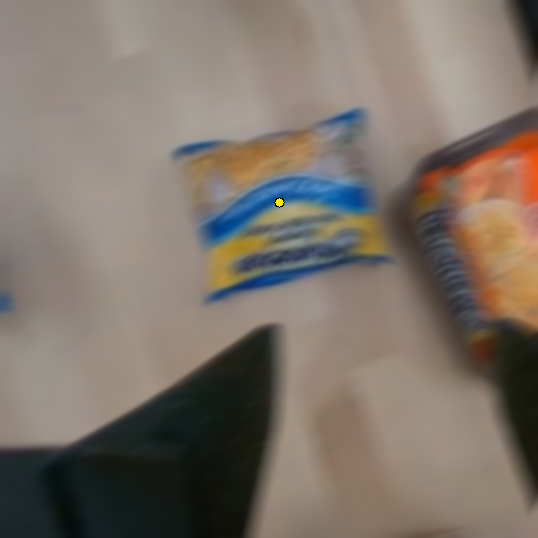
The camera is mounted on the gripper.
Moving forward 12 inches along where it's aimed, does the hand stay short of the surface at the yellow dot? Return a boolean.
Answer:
false
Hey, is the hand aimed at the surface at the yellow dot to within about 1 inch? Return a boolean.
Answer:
false
